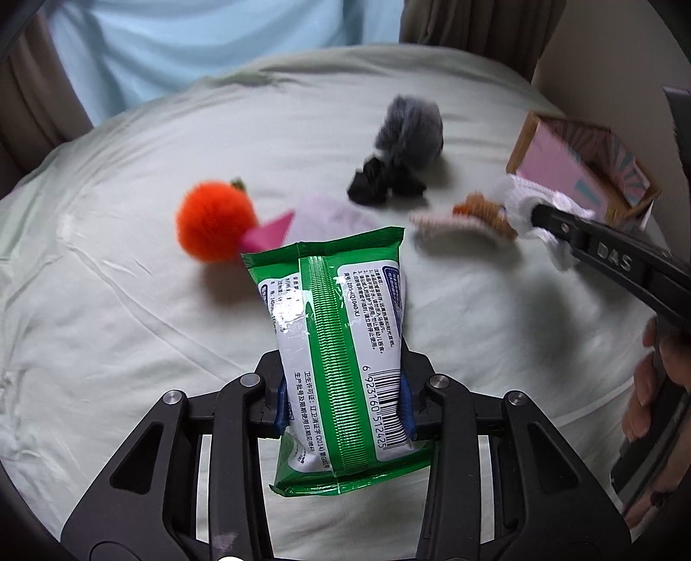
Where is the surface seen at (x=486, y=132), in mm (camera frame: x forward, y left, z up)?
(360, -237, 223)

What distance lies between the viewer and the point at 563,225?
0.397ft

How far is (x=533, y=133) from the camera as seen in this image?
0.234 metres

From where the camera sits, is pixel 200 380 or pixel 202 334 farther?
pixel 202 334

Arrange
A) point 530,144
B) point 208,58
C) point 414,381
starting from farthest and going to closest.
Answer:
point 208,58 → point 530,144 → point 414,381

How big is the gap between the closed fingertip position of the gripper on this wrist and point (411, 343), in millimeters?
92

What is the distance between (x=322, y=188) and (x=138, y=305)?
23.9 centimetres

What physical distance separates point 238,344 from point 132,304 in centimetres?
13.7

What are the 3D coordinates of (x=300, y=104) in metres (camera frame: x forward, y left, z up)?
(0.394, 0.077, 0.278)

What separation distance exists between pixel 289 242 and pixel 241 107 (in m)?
0.379

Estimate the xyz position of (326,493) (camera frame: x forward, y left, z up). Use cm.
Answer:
(6.5, 0.6, -7.7)

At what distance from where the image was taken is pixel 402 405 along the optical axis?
0.072 metres

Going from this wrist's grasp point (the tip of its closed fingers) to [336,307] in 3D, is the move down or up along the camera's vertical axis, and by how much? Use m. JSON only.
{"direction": "up", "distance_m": 0.020}

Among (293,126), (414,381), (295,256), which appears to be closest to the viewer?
(414,381)

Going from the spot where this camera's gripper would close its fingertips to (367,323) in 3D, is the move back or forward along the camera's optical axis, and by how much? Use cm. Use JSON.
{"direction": "back", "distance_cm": 4.5}

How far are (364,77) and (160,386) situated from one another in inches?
24.03

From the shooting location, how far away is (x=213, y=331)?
0.202m

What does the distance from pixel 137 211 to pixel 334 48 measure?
0.540 m

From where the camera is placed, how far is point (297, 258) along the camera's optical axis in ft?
0.338

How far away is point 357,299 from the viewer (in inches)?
3.56

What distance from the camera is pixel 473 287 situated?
22.6 centimetres

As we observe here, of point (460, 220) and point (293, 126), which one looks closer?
point (460, 220)

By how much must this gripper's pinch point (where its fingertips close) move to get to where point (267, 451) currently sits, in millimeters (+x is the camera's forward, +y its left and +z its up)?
(23, 57, -102)

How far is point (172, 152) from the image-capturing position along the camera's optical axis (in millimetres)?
337

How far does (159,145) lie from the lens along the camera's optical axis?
0.353 m

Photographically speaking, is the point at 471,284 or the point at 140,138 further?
the point at 140,138

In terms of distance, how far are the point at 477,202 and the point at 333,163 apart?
6.89 inches
